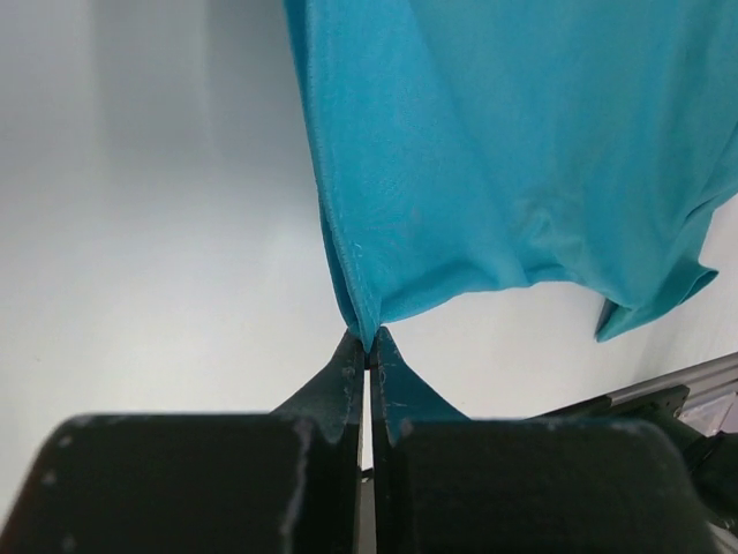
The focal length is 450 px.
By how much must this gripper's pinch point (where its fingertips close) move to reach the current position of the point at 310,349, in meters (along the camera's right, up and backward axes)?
(-0.035, -0.022, -0.115)

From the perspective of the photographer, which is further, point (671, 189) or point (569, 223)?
point (671, 189)

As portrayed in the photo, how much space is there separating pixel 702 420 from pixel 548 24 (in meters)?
0.671

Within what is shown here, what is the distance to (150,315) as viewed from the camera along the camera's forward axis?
211mm

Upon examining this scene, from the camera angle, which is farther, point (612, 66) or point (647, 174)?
point (647, 174)

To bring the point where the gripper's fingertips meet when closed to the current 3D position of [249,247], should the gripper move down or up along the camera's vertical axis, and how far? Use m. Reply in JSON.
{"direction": "up", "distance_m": 0.034}

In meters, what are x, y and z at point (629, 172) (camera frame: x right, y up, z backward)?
(0.194, 0.082, -0.338)

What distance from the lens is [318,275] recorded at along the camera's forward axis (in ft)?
0.812

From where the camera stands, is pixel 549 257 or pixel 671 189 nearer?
pixel 549 257

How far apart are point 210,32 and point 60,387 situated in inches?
6.61

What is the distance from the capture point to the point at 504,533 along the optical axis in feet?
0.097

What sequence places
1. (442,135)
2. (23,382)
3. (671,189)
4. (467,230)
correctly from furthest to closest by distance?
1. (671,189)
2. (467,230)
3. (442,135)
4. (23,382)

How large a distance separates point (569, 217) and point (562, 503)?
325 mm

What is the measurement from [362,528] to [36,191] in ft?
0.569

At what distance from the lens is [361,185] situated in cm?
23.7

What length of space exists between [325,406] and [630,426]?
0.056 m

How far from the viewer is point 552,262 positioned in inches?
13.28

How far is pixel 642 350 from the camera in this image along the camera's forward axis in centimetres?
48.7

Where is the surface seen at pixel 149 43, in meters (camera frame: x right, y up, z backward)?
(-0.086, 0.091, -0.170)

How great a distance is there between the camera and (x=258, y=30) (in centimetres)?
18.6

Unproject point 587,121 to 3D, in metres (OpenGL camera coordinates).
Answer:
(0.144, 0.107, -0.300)

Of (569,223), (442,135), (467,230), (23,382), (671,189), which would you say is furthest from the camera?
(671,189)

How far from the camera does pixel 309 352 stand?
0.869ft

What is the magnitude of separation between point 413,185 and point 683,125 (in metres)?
0.247

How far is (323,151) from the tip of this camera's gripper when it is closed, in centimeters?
10.7

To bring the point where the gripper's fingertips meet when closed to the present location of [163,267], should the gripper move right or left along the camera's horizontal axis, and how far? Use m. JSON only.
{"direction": "left", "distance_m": 0.094}

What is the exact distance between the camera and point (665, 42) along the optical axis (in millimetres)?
303
